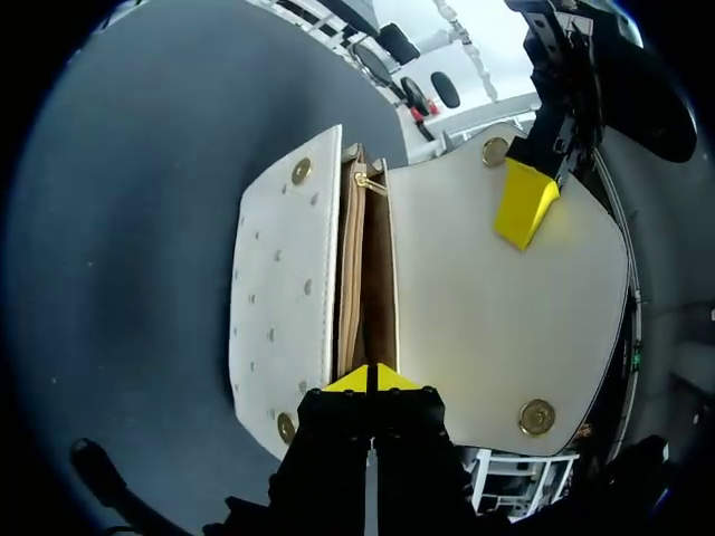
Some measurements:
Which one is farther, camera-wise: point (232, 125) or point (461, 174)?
Point (232, 125)
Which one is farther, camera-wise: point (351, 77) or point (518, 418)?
Point (351, 77)
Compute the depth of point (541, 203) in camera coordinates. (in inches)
3.3 inches
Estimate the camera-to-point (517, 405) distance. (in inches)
3.6 inches
